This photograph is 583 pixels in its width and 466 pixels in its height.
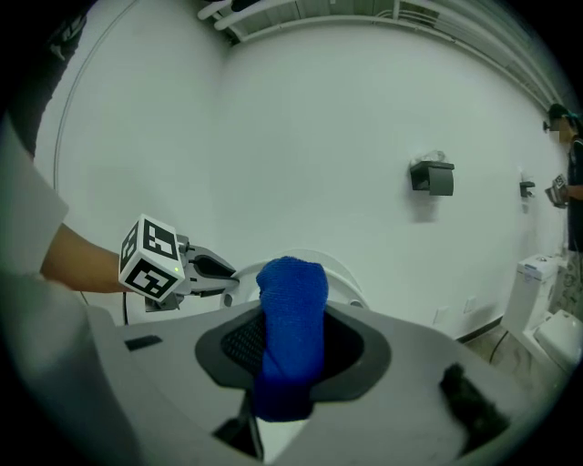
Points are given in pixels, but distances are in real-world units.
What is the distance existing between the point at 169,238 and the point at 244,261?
0.582 meters

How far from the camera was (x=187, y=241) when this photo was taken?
19.5 centimetres

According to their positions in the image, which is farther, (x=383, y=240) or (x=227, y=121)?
(x=227, y=121)

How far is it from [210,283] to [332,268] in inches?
10.67

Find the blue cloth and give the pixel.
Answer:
(291, 282)

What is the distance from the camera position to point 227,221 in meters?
0.725

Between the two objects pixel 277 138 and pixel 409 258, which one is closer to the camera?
pixel 409 258

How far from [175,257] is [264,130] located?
749 mm

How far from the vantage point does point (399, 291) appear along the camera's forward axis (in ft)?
1.741

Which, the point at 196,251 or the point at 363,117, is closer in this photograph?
the point at 196,251

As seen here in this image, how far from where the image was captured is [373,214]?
0.545 meters

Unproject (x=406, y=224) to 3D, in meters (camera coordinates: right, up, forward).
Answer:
(0.499, 0.032, 0.507)

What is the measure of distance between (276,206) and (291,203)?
77 mm

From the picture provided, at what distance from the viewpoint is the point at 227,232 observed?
730 mm

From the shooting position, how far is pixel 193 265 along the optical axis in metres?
0.203

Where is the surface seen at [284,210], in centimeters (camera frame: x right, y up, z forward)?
(-4.2, 9.8, 64.0)

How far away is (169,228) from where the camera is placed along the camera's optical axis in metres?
0.174

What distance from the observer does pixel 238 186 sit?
0.691 meters
